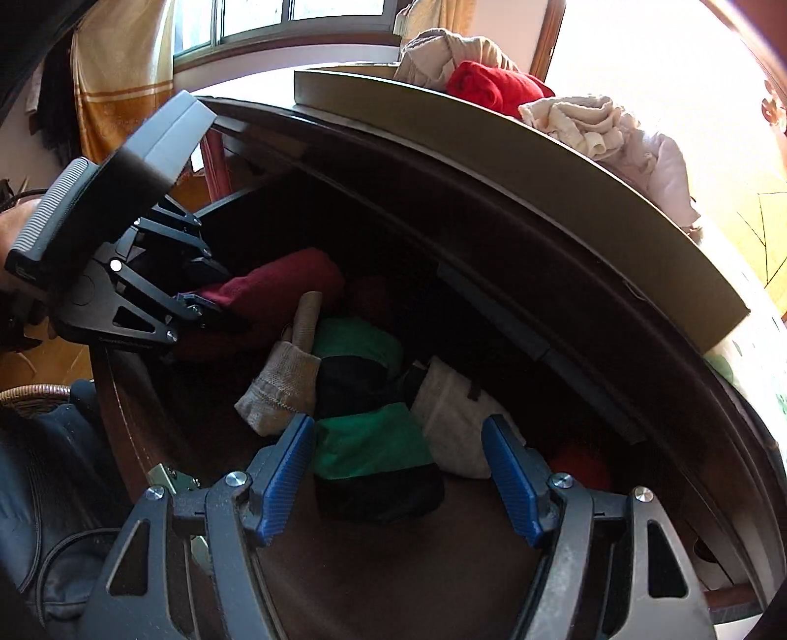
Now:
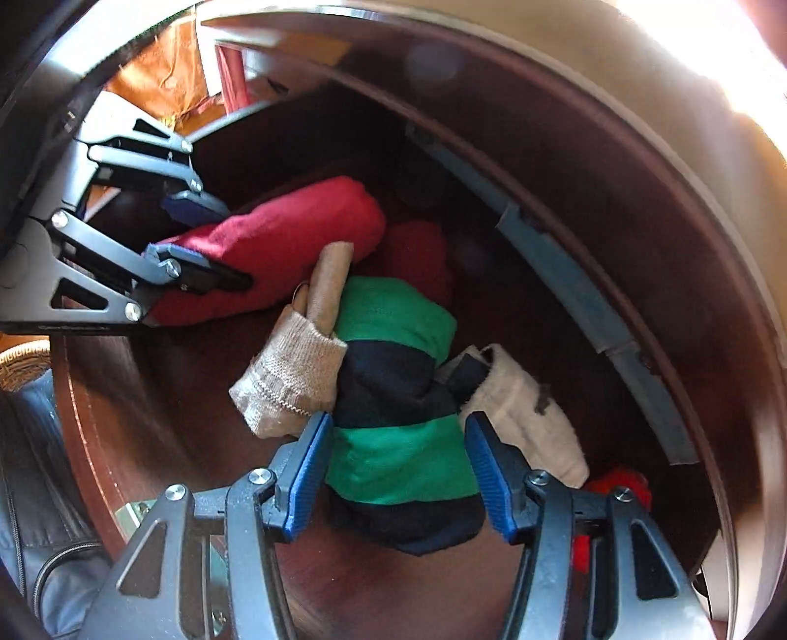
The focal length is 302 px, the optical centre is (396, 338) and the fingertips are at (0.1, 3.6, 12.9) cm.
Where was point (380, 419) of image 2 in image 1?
[348, 409]
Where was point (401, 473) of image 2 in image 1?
[367, 448]
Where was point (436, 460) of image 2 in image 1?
[392, 435]
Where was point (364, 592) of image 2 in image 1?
[354, 577]
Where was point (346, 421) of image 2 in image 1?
[323, 413]
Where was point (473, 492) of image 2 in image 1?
[428, 461]
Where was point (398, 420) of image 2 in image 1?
[362, 409]
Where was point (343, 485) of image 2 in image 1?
[324, 467]
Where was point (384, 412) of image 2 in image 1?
[351, 404]
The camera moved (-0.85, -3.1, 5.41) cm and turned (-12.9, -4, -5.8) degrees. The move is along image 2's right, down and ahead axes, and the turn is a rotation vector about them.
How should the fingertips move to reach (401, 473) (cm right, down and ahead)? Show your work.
Same point in image 1: (367, 448)
Lens distortion: small
Without the rotation = (367, 448) rotated by (12.9, 4, 5.8) degrees = (382, 373)
Disparity in y = 373 - 473 = -100 px
Pixels from centre = 373 - 338 = 35 px
Depth = (focal length * move down - pixels from centre * move ahead) / disparity = (302 * (-3.1) - 35 * 5.41) / (-100) = (-936.2 - 189.35) / (-100) = -1125.55 / (-100) = 11.3 cm
Right of the camera ≈ 0.2 cm
Down from the camera ≈ 5.4 cm
From the fingertips = (right, down, depth) - fingertips = (0.2, 5.4, 11.3) - (0.1, 3.6, 12.9) = (0.1, 1.8, -1.6) cm
Between the fingers? maybe
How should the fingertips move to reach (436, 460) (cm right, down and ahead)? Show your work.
Same point in image 1: (392, 435)
Lens distortion: small
Without the rotation = (392, 435) rotated by (12.9, 4, 5.8) degrees = (407, 364)
Disparity in y = 364 - 460 = -96 px
Pixels from centre = 364 - 338 = 26 px
Depth = (focal length * move down - pixels from centre * move ahead) / disparity = (302 * (-3.1) - 26 * 5.41) / (-96) = (-936.2 - 140.66) / (-96) = -1076.86 / (-96) = 11.2 cm
Right of the camera ≈ 1.6 cm
Down from the camera ≈ 4.8 cm
From the fingertips = (right, down, depth) - fingertips = (1.6, 4.8, 11.2) - (0.1, 3.6, 12.9) = (1.5, 1.2, -1.7) cm
Between the fingers? yes
